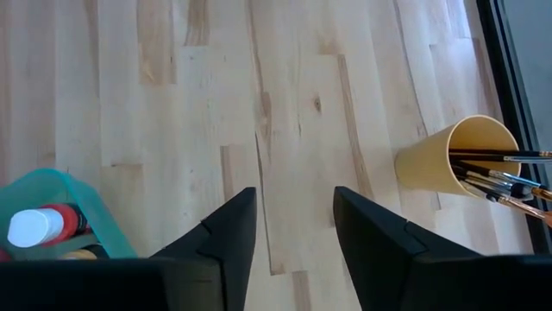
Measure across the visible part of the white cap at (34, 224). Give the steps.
Physical span ≈ 2.6 cm
Edge pixels: (34, 209), (36, 244)
Span in pixels = √((36 - 34)² + (244 - 209)²) = 35 px
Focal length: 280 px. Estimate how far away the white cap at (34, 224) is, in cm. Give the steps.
Depth = focal length × physical span / span in pixels = 280 × 2.6 / 35 = 20.8 cm
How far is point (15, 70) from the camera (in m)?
0.312
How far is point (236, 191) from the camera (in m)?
0.329
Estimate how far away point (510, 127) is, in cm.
39.5
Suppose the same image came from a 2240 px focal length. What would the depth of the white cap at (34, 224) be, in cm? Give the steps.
Depth = focal length × physical span / span in pixels = 2240 × 2.6 / 35 = 166.4 cm
